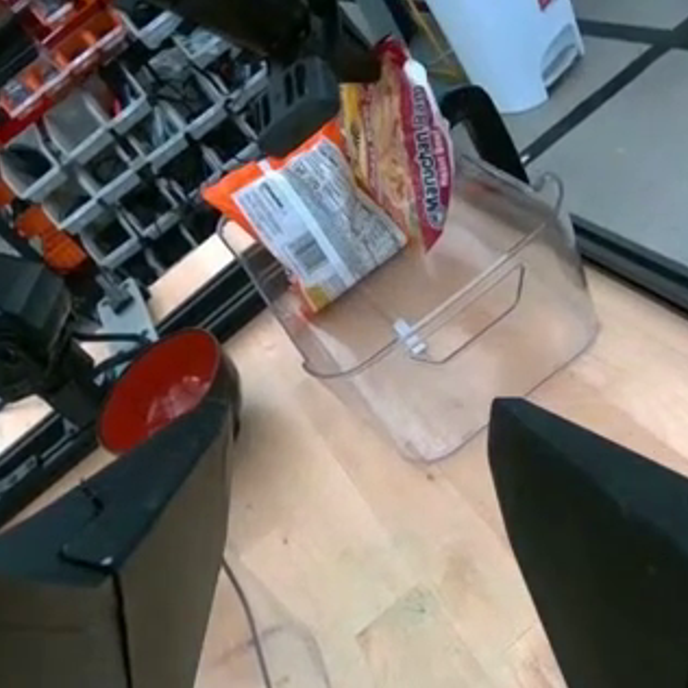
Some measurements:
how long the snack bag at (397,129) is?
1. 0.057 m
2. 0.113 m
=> 2
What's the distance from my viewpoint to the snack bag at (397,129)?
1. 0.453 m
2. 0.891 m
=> 1
